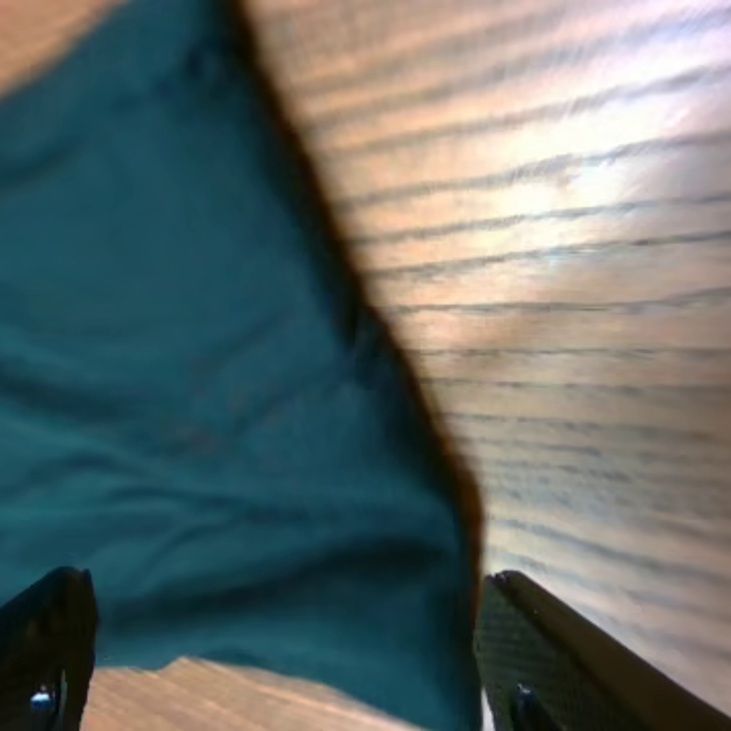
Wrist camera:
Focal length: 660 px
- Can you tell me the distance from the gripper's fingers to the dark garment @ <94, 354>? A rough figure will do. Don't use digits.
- One hundred thirty-four millimetres.
